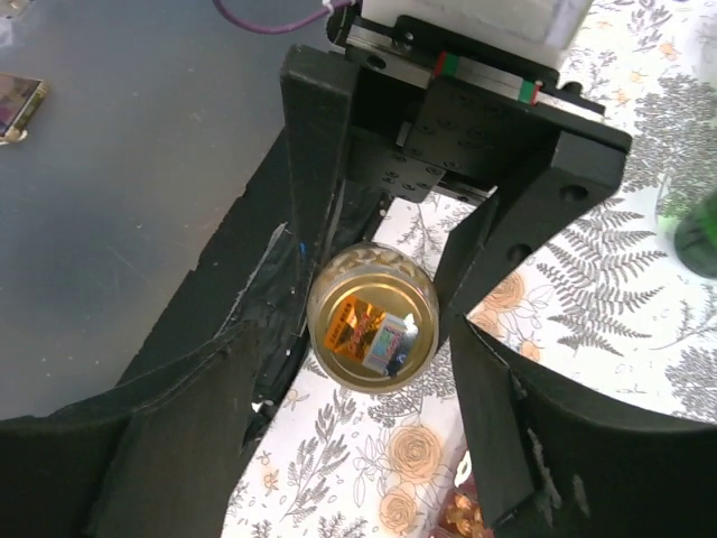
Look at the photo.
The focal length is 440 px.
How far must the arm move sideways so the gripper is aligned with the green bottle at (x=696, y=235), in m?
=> 0.260 m to the right
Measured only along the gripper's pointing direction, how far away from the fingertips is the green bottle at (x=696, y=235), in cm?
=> 15.7 cm
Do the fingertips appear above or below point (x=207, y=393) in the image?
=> above
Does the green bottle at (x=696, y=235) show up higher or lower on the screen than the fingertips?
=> higher
